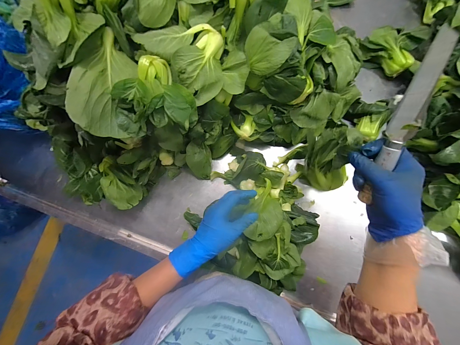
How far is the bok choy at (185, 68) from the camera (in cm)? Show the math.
Edges: (154, 30), (227, 104)
True size ≈ 18.2 cm
Size in the image = sqrt((227 - 154)^2 + (104 - 30)^2) = 104 px
Focal length ≈ 200 px
Depth = focal length * true size / size in the image = 200 * 18.2 / 104 = 35.0 cm
